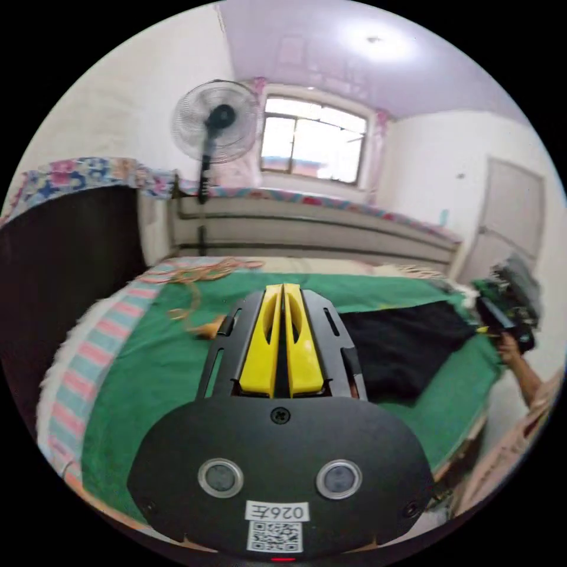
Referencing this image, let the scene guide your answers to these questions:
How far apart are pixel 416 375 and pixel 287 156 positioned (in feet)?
9.932

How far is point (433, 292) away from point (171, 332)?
107.2cm

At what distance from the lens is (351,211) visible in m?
1.101

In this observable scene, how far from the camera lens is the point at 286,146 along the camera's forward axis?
82.21 inches

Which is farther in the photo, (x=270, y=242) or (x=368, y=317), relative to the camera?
(x=270, y=242)

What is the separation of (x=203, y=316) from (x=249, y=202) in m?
0.848

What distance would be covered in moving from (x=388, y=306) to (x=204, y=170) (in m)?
0.986

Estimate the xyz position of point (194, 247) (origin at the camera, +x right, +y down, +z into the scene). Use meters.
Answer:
(-0.627, -0.285, 1.026)

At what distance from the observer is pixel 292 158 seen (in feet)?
7.367

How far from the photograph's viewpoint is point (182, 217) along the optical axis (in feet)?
3.176

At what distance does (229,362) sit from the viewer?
0.227ft

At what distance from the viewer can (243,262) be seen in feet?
2.234

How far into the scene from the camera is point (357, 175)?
2552 mm

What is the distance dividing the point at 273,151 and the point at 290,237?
2049mm

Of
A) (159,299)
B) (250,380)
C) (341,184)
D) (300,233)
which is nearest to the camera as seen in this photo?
(250,380)

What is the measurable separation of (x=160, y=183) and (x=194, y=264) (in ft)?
1.861

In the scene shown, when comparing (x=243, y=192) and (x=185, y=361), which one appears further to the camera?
(x=243, y=192)

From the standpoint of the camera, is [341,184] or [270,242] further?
[341,184]

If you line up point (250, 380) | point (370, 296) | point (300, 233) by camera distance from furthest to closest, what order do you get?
1. point (300, 233)
2. point (370, 296)
3. point (250, 380)

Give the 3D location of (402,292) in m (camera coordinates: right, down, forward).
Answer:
(0.497, 0.014, 0.606)

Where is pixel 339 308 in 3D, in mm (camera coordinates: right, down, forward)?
(169, 60, 500)

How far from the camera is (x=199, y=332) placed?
33.2 centimetres

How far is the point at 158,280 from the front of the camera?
47.8 centimetres
